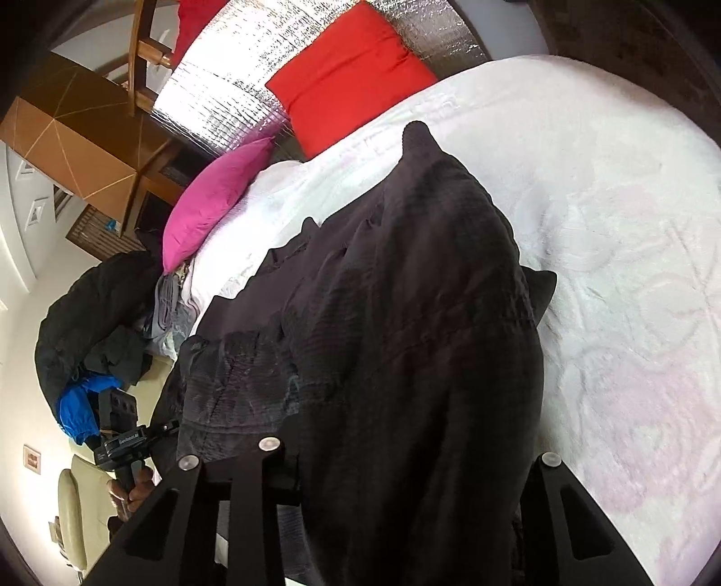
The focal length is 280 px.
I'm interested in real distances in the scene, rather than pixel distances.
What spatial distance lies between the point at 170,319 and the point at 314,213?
2.103ft

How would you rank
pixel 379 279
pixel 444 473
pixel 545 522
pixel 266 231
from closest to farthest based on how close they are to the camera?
pixel 545 522, pixel 444 473, pixel 379 279, pixel 266 231

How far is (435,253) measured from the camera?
10.4cm

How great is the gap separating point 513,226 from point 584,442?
0.151 meters

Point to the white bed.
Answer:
(631, 270)

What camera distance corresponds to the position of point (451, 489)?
0.220ft

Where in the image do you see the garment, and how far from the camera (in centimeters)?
(406, 293), 10.5 centimeters

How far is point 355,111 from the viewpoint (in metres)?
0.530

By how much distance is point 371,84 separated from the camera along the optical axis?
487 millimetres

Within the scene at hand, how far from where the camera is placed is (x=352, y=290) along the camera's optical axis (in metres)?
0.130

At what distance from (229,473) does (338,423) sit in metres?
0.044

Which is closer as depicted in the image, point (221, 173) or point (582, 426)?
point (582, 426)

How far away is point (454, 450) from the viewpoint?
0.237 feet

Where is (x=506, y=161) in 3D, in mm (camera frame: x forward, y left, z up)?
(197, -128, 141)

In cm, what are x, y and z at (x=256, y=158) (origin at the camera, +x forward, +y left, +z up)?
(64.6, 30.8, 44.9)

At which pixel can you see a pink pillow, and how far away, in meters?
(216,198), 0.552 meters

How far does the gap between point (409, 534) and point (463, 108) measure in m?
0.436

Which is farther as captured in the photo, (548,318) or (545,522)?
(548,318)

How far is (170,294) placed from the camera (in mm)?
726

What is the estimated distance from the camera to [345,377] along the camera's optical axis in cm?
10.9
